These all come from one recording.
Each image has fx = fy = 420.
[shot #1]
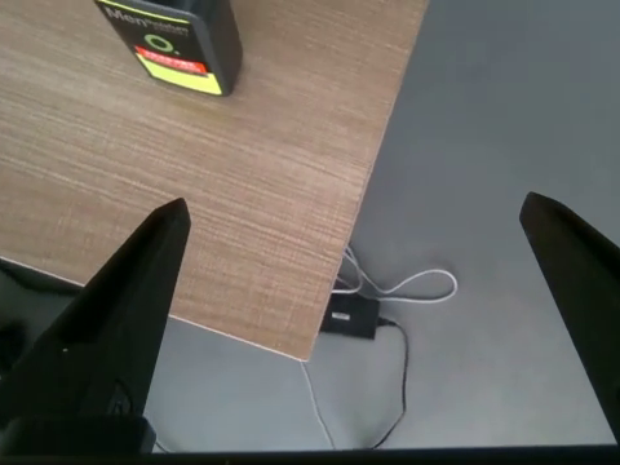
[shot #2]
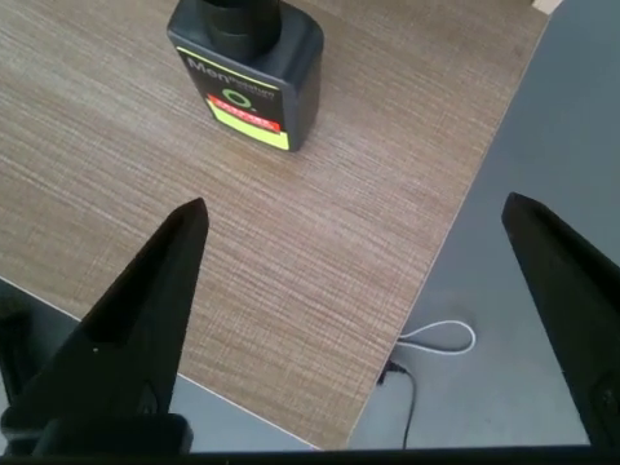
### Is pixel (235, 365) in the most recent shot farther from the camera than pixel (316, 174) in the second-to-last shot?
Nope

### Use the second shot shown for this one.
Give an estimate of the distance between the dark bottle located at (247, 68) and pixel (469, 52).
190 mm

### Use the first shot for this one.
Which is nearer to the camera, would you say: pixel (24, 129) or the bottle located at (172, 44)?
The bottle located at (172, 44)

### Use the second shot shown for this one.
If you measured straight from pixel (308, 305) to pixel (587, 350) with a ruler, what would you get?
194 mm

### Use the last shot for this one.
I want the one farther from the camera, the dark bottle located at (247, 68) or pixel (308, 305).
Pixel (308, 305)

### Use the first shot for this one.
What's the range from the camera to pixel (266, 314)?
297 mm

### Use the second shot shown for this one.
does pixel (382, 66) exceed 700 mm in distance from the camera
Nope

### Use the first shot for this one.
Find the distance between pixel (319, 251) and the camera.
304 mm

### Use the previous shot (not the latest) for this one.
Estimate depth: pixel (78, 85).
302 mm

